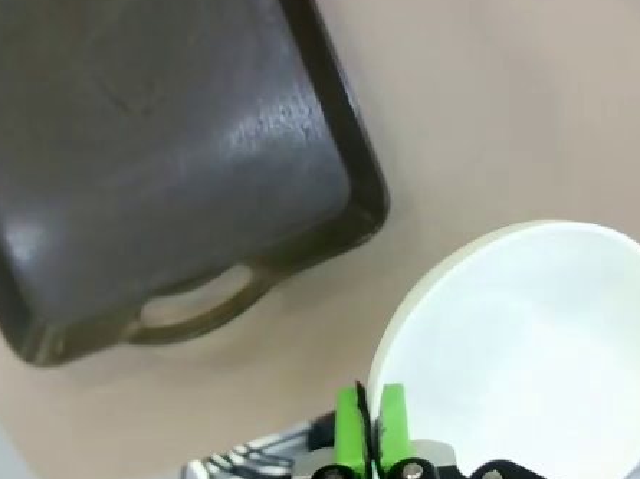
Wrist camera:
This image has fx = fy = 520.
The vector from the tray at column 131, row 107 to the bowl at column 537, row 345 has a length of 26 cm.
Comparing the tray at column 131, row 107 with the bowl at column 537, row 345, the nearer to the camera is the bowl.
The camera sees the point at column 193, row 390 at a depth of 36 cm.
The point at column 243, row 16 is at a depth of 31 cm.
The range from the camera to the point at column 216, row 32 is 30 cm.
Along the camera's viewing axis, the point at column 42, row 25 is 28 cm out.
